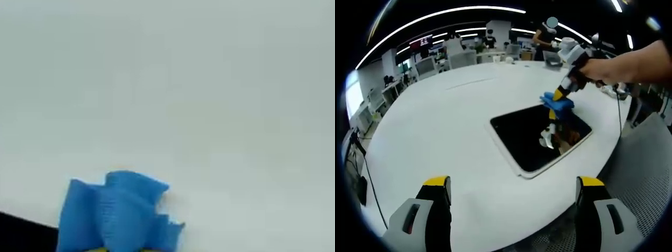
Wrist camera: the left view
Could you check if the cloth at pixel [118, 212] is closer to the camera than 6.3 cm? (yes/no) no
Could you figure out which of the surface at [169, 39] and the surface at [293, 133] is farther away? My answer is the surface at [169, 39].
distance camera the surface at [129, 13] It's 22.0 cm away.
